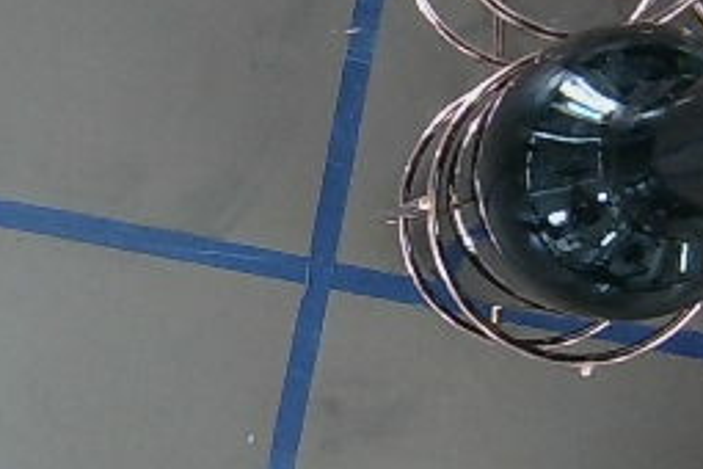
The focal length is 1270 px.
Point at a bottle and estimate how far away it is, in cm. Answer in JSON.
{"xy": [640, 161], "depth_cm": 27.0}
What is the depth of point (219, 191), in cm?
45.6
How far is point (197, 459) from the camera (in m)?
0.467
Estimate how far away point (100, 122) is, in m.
0.452
